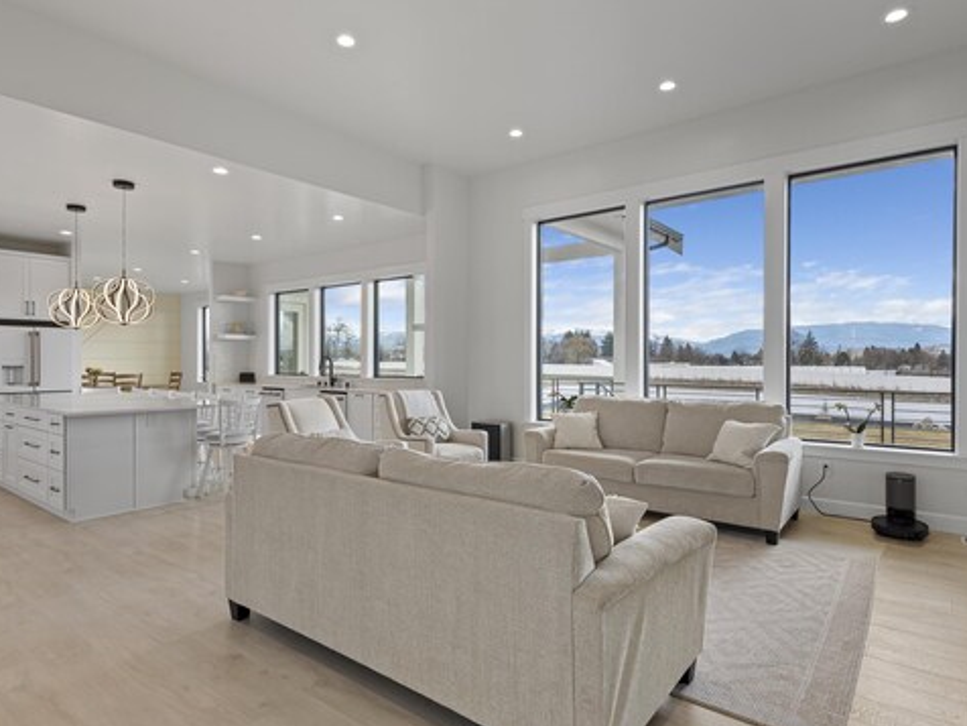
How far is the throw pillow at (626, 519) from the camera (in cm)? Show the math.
Edges: (617, 495), (617, 543)
Real size ≈ 16.1 cm
Size in the image = 543 - 495 = 48 px
Focal length ≈ 590 px
Distance from the camera = focal length * real size / size in the image = 590 * 16.1 / 48 = 197.9 cm
